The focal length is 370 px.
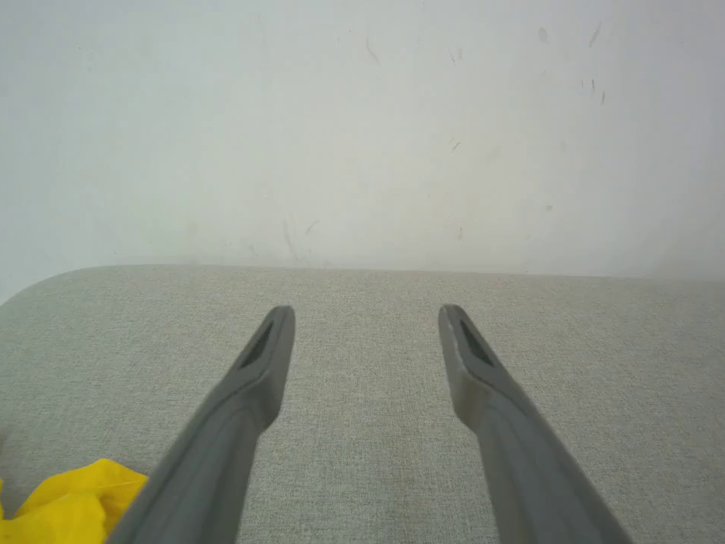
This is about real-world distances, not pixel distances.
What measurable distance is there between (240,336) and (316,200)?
0.908 feet

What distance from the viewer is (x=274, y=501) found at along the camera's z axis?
0.21m

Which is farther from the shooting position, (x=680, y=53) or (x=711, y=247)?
(x=711, y=247)

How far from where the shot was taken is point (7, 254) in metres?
0.62

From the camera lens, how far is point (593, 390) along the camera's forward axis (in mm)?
276

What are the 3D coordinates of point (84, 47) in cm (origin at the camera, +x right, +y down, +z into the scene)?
(-34.3, -27.6, 45.2)

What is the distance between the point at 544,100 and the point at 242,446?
21.02 inches

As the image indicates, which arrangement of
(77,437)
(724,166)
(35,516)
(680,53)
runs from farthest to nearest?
(724,166) → (680,53) → (77,437) → (35,516)

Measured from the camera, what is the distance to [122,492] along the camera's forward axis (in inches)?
7.85

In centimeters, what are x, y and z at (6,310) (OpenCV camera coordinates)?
(-37.8, 4.1, 40.1)

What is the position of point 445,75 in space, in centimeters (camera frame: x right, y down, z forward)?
(10.3, -24.6, 45.4)

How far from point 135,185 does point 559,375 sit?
58.9cm

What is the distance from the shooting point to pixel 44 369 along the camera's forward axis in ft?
1.01

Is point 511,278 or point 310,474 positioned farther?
point 511,278

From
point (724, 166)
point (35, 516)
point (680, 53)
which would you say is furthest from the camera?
point (724, 166)

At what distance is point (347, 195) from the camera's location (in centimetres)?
54.7

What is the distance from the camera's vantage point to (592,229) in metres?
0.56

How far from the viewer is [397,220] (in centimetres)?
56.6

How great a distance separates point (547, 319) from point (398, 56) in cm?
35.1

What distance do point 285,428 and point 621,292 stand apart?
0.39 metres

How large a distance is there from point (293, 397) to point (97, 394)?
0.478 feet

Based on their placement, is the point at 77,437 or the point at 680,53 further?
the point at 680,53

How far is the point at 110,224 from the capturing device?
0.59 meters
